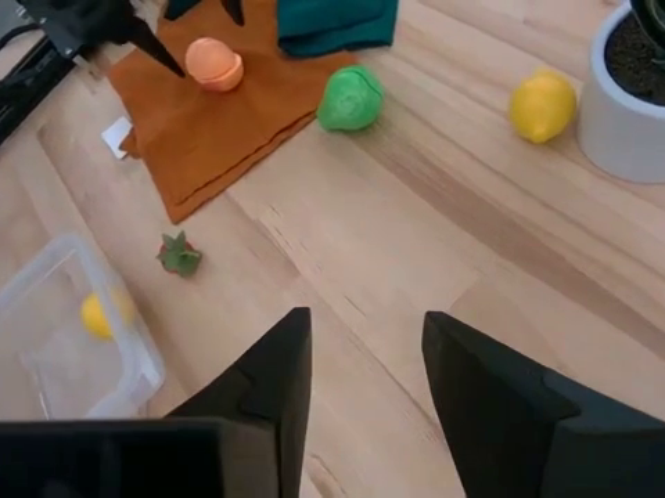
In a mirror-image copy of this picture, where would the green fruit at (351, 104) be relative to the strawberry at (178, 256): left or right?
a) right
b) left
Answer: b) left
Seen from the wrist camera, if a straight sideways move brings the gripper against the strawberry at (178, 256), which side of the strawberry at (178, 256), left or right, gets touched?
a) left
b) right
Answer: b) right
Nudging the yellow lemon at (545, 97) so it sits further from the image's vertical centre line means moving it which way, left or right?
a) right
b) left
Answer: a) right
If the yellow lemon at (545, 97) were moved to the other side of the green fruit at (351, 104), which way would it travel in the picture, right or left?
a) left
b) right
Answer: a) left
